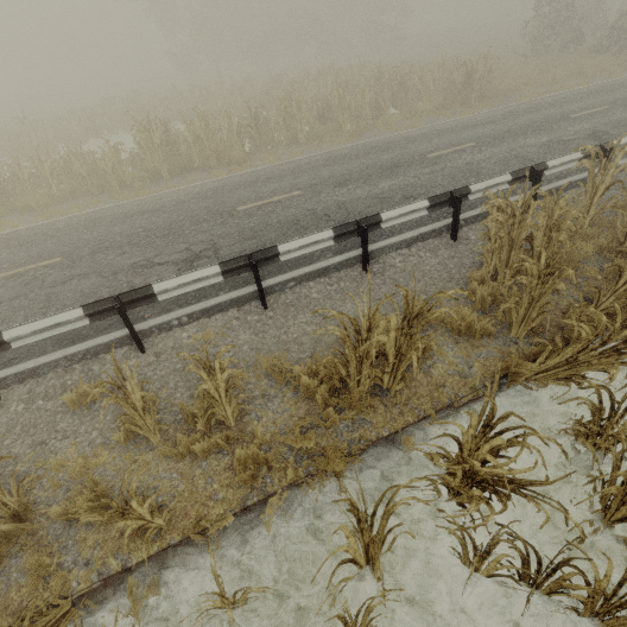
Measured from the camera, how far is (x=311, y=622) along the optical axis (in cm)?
350

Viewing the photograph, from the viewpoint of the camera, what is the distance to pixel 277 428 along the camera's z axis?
14.7 ft

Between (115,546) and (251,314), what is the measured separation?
146 inches

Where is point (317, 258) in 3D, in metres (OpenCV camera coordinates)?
(0.08, -1.04, 7.39)

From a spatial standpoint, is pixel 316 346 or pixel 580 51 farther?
pixel 580 51

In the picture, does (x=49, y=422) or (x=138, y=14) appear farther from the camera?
(x=138, y=14)

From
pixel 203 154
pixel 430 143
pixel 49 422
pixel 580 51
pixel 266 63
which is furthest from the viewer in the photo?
pixel 266 63

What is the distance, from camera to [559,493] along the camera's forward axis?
4177mm

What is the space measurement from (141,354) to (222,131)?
502 inches

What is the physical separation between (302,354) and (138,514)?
2861mm

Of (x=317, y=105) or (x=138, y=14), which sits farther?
(x=138, y=14)

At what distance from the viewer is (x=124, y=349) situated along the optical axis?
237 inches

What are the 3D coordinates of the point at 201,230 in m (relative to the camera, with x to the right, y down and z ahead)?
(-2.58, -1.87, 8.92)

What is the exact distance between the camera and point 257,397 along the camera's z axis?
16.1 feet

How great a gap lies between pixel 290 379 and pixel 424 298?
8.79ft

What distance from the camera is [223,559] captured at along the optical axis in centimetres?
374

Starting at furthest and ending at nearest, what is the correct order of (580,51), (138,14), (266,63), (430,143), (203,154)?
(138,14) → (266,63) → (580,51) → (203,154) → (430,143)

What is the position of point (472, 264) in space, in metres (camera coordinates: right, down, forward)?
(2.86, -0.87, 6.85)

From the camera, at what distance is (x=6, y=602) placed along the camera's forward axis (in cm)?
339

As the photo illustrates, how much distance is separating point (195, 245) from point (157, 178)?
24.5ft
